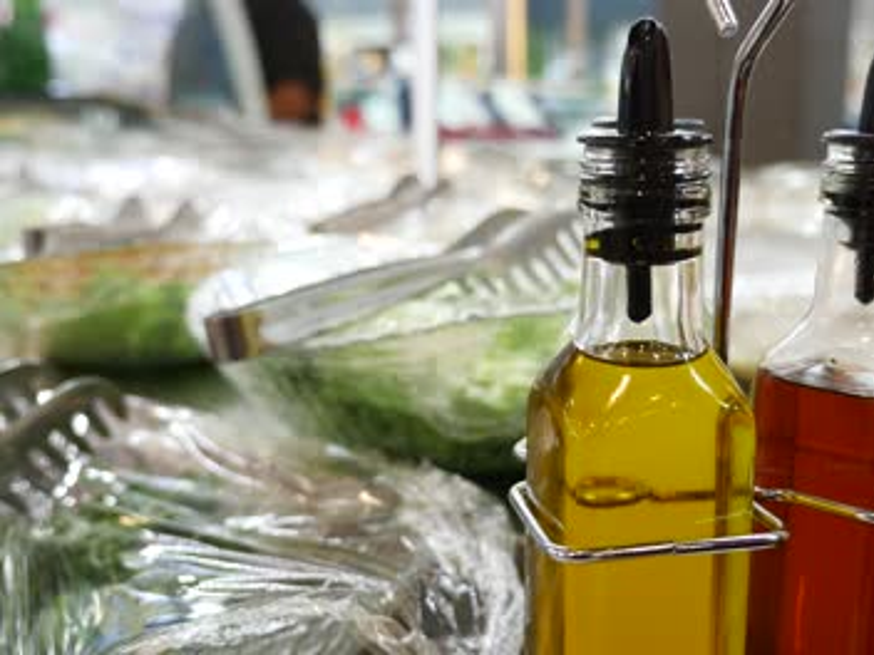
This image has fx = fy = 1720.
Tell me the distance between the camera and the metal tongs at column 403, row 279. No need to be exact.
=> 64cm
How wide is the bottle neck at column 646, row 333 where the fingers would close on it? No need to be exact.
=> 3cm
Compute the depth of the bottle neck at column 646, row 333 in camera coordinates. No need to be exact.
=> 43cm
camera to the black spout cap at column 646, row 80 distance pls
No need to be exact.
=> 41cm
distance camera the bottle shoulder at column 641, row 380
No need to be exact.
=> 42cm
